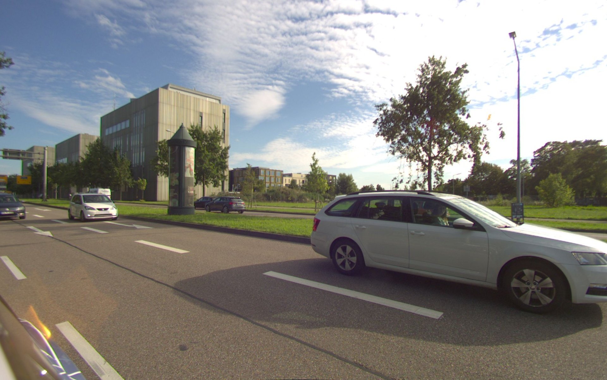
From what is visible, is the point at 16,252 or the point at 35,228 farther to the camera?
the point at 35,228

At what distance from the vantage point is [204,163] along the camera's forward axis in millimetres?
40729

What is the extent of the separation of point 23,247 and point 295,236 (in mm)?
7703

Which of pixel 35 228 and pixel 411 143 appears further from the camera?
pixel 411 143

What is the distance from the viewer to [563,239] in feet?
13.2

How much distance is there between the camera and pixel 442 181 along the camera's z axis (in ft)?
79.1

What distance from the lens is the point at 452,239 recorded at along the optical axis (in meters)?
4.36

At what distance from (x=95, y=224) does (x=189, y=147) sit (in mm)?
6231

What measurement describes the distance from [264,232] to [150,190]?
216ft

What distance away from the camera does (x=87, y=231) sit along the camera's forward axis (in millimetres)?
12828

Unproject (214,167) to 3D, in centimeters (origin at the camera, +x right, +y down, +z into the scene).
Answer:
(-1083, -272, 4032)

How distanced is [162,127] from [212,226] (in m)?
62.3

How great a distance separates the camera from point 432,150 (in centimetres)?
2142

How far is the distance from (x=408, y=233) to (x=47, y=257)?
27.2 ft

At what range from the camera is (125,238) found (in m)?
10.7

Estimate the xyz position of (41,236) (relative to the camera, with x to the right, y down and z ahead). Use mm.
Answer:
(-9308, 1676, 11408)

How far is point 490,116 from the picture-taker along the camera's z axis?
21379 millimetres

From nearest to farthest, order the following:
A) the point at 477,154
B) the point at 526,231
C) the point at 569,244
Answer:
the point at 569,244 → the point at 526,231 → the point at 477,154

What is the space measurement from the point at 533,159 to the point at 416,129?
239ft

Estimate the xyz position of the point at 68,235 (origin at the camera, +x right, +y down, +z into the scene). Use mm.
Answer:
(-8396, 1659, 11518)

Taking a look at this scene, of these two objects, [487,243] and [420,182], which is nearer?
[487,243]

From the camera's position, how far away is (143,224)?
615 inches

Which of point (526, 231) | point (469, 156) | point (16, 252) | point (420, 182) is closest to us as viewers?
point (526, 231)
